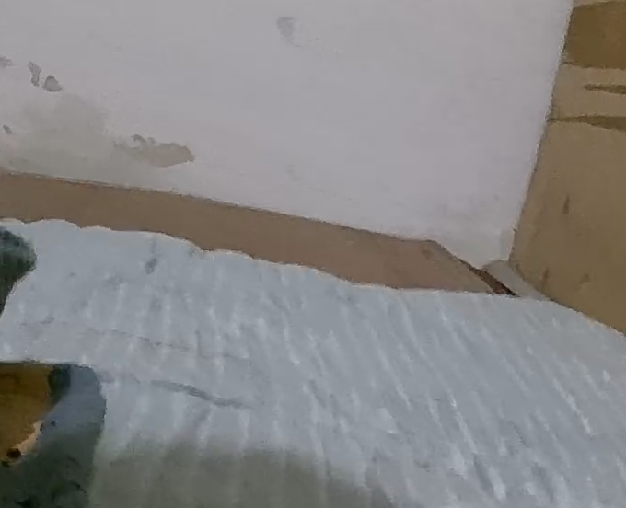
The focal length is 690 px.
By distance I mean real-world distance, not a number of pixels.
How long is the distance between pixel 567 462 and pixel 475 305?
30.2 cm

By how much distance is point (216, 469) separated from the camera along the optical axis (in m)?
0.30

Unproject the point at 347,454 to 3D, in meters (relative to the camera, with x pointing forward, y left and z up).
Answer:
(0.362, -0.019, -0.108)

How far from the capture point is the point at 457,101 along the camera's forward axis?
1.46m

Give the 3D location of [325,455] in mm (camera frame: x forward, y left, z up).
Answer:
(355, -7, -106)

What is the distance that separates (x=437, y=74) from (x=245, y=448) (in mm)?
1262

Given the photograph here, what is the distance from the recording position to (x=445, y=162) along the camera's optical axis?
1.49 metres

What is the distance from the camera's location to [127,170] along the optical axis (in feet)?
4.83

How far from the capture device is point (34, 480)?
237mm

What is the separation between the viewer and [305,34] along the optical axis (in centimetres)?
143.6

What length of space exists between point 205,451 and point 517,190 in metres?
1.31

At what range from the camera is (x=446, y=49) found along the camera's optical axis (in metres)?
1.45

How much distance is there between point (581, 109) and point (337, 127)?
0.51 m

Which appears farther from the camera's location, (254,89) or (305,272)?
(254,89)

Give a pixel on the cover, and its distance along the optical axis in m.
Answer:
(469, 429), 0.434 m

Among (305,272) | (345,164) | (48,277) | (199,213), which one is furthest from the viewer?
(345,164)

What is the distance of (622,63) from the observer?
113.1 centimetres

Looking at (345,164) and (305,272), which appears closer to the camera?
(305,272)
